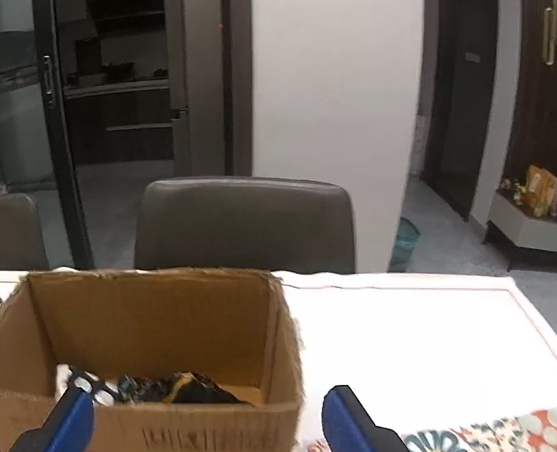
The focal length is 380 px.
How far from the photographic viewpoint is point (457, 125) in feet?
9.87

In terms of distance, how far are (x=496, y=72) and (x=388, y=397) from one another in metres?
2.69

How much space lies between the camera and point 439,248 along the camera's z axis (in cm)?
231.7

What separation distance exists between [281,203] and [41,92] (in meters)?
1.17

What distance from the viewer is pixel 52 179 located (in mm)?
1416

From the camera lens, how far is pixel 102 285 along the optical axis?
1.004ft

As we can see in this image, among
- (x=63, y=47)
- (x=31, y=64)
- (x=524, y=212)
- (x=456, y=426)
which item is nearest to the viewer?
(x=456, y=426)

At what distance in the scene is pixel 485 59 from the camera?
2420mm

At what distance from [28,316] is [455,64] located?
3568 mm

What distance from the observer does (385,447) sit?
8.0 centimetres

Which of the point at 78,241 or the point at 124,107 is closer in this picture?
the point at 78,241

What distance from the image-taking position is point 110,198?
266.8 cm

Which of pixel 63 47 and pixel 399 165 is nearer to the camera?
pixel 399 165

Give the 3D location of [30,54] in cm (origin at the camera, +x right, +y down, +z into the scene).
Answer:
(-90.4, -72.0, 116.0)

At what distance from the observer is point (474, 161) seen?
2.74 meters

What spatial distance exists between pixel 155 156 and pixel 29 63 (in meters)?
2.09

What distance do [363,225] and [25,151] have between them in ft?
4.69

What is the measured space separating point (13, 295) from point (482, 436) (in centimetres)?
49.8

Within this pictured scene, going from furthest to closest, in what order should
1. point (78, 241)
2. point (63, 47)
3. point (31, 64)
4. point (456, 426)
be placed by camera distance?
point (63, 47) > point (78, 241) > point (31, 64) > point (456, 426)

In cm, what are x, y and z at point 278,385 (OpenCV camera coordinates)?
(0.2, 12.5, 28.6)

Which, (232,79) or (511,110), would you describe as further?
(511,110)

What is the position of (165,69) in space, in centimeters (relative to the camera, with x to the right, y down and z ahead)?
(-95.5, -146.2, 320.0)

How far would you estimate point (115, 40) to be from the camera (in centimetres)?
306.5
